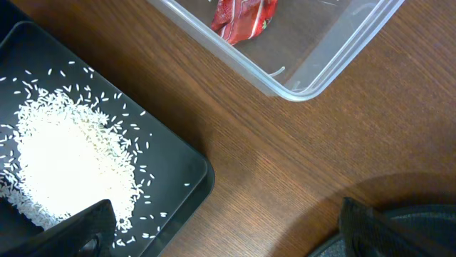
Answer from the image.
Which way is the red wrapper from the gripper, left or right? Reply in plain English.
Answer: Going by the photo, right.
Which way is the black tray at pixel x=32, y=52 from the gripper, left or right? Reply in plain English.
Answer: Going by the photo, left.
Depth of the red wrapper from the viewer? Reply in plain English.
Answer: About 8.5 inches from the camera.
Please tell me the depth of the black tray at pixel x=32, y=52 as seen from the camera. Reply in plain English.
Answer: It's about 9.3 inches away.
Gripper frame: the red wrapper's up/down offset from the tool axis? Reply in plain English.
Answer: About 2.8 inches up.
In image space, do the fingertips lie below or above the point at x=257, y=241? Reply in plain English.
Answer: The fingertips appear above the point at x=257, y=241 in the camera image.
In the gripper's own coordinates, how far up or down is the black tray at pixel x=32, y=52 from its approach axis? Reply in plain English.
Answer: Nudge it 1.5 inches up.
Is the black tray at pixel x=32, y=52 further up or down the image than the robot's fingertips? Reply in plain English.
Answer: The black tray at pixel x=32, y=52 is further up in the image.
